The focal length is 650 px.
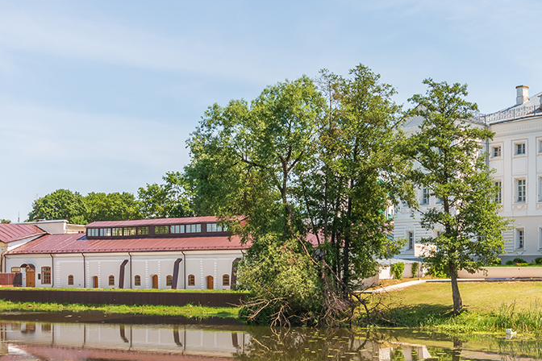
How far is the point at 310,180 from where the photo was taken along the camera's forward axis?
3266 cm

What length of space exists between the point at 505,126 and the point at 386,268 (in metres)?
18.0

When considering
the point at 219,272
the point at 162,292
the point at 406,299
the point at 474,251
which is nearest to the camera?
the point at 474,251

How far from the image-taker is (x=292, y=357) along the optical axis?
67.4 feet

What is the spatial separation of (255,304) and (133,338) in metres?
6.26

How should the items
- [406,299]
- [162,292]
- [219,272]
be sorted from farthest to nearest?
[219,272]
[162,292]
[406,299]

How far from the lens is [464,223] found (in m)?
29.0

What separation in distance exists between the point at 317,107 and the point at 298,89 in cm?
144

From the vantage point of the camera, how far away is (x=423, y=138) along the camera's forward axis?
96.4 feet

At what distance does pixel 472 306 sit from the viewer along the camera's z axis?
97.5ft

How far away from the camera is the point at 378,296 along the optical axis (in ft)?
116

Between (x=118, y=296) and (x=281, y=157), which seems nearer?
(x=281, y=157)

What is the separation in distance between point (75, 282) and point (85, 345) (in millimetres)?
34917

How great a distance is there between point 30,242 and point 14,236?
2.06 m

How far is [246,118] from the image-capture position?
30.5 meters

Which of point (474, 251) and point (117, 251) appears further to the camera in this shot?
point (117, 251)

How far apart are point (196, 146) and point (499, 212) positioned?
32.4m

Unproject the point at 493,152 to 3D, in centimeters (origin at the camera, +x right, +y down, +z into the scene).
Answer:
(1888, -243, 5405)

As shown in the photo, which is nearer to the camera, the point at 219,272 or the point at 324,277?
the point at 324,277

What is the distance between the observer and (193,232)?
179ft

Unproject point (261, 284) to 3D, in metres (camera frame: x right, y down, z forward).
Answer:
(-0.42, 4.93, 31.06)

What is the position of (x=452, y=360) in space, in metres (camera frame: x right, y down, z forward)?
(5.48, 5.45, 18.96)

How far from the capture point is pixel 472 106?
95.3 ft
